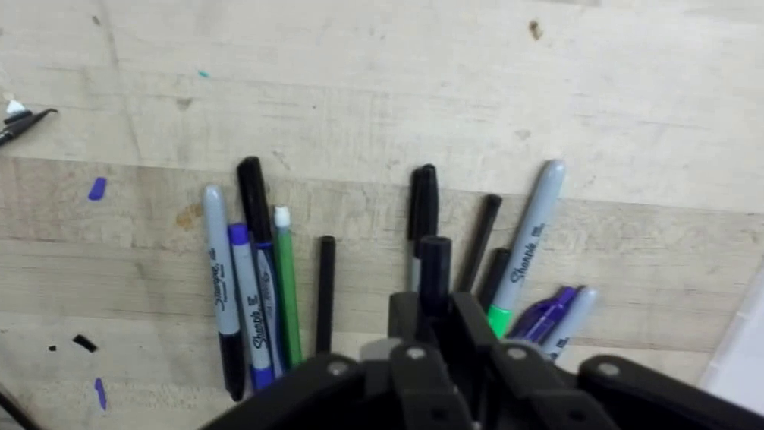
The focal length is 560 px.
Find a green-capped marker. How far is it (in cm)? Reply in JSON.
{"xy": [531, 236], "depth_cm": 29.7}
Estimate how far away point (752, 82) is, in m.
0.276
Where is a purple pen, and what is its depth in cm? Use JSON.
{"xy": [549, 312], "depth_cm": 32.3}
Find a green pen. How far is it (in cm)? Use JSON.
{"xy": [289, 296], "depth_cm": 31.3}
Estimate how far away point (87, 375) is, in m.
0.344
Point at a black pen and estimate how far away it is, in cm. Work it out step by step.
Location: (435, 265)
Endpoints: (435, 235), (435, 317)
Span in the image = 317 − 235 = 82 px
Physical span ≈ 2.5 cm
Distance = focal length × physical span / span in the image = 560 × 2.5 / 82 = 17.1 cm
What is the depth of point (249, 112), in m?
0.275
